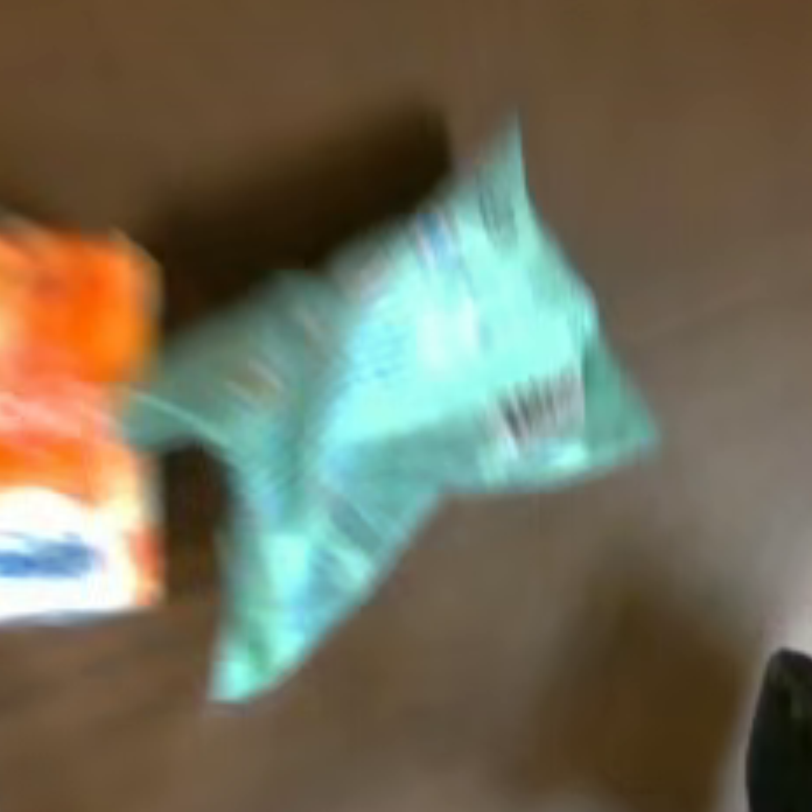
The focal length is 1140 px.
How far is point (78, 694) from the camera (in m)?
0.248
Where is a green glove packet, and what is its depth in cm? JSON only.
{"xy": [400, 379], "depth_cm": 23.3}
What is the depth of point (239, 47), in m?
0.255
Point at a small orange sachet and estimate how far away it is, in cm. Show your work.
Location: (5, 309)
Endpoints: (4, 224), (9, 619)
Size in pixels = √((9 − 4)² + (619 − 224)²) = 395 px
True size ≈ 7.6 cm
Depth = focal length × true size ÷ size in pixels = 1140 × 7.6 ÷ 395 = 21.9 cm
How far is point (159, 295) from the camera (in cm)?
25.1
